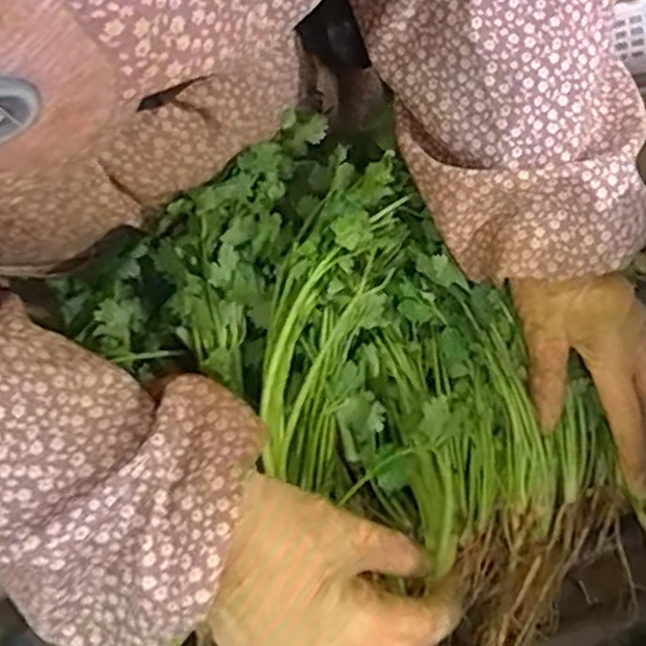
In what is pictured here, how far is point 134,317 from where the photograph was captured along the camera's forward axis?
42.8cm

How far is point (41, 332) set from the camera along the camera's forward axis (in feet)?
1.16

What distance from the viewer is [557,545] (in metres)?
0.43

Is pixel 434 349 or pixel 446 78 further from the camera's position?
pixel 434 349

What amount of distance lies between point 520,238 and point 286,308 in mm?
128

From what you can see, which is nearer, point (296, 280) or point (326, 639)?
point (326, 639)

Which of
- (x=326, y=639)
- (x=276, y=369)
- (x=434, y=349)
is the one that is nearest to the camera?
(x=326, y=639)

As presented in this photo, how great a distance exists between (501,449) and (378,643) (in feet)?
0.41

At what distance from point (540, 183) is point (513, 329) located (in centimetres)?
9.3

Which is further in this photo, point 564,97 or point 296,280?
point 296,280

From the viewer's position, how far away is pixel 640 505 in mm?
385

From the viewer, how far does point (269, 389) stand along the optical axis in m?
0.38

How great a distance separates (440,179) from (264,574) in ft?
0.67

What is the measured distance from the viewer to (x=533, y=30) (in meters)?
0.33

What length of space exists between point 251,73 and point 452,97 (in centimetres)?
11.6

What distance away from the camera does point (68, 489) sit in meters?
0.33

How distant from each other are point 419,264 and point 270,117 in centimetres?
12.8

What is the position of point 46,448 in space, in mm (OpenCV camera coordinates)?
(-112, 50, 338)

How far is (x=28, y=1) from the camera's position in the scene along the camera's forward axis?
181mm

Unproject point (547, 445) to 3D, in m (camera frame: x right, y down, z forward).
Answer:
(0.129, 0.068, 0.396)

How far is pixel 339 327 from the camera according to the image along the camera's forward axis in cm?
39.6

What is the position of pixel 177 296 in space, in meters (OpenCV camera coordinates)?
(-0.076, -0.017, 0.414)

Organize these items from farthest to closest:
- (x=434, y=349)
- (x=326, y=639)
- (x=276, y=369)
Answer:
(x=434, y=349), (x=276, y=369), (x=326, y=639)
